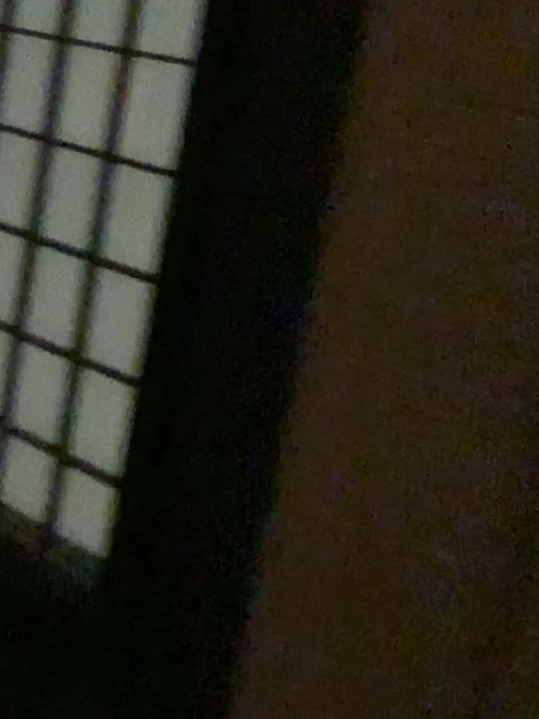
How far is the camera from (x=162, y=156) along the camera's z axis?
4.16 ft

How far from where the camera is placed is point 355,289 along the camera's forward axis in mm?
731

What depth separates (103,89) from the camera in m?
1.36

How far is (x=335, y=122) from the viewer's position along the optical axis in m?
1.08

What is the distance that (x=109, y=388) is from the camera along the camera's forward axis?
136cm

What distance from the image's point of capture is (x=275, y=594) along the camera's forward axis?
783 mm

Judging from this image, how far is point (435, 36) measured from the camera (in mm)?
696

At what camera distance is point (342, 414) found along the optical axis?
0.73m

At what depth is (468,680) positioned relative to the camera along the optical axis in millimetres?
691
